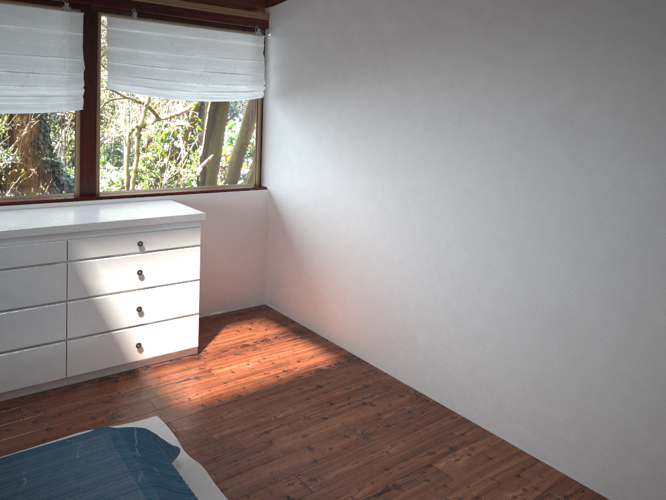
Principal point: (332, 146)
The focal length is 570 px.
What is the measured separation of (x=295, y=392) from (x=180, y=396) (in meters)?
0.61

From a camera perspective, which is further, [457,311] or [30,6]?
[30,6]

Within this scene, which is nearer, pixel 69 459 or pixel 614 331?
pixel 69 459

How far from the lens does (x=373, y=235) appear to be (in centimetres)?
342

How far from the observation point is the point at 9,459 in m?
1.94

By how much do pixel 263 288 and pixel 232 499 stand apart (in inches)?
88.2

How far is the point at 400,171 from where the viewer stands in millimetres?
3230

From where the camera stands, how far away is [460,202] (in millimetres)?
2885

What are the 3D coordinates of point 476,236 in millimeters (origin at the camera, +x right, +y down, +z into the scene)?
(710, 440, 2808)

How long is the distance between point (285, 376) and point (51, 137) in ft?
6.73

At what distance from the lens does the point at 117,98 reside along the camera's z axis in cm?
378

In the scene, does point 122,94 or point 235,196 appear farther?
point 235,196

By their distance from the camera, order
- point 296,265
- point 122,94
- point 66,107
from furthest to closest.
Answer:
point 296,265 → point 122,94 → point 66,107

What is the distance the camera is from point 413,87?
3.14 m

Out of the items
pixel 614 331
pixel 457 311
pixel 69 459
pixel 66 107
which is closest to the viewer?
pixel 69 459

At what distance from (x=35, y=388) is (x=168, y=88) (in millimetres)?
1941

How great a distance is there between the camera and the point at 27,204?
3403 mm

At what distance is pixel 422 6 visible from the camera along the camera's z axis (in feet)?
10.1

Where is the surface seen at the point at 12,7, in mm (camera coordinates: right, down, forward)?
(-1868, -813, 3310)

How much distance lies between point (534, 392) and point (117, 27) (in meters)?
3.17

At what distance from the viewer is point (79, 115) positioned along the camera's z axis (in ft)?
11.9

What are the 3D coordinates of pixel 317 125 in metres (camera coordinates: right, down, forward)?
(-0.11, -0.14, 3.88)

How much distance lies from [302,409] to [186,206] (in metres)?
1.68
